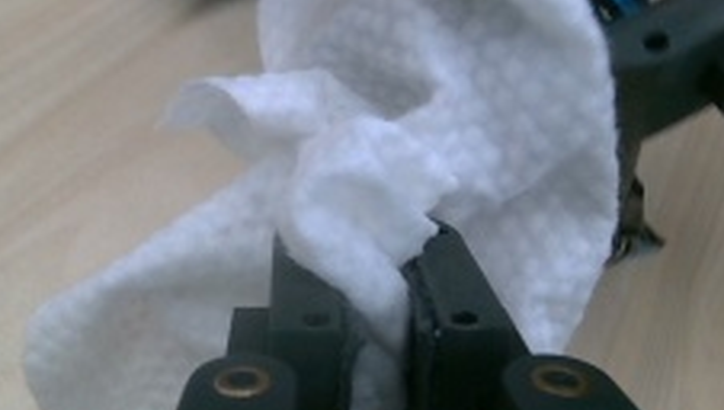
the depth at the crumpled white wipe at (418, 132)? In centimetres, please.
approx. 9 centimetres
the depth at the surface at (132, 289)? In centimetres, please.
approx. 10 centimetres
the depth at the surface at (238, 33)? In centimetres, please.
approx. 24 centimetres
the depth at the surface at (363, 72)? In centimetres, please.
approx. 9 centimetres
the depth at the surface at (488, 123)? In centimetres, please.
approx. 9 centimetres
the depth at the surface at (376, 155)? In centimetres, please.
approx. 9 centimetres
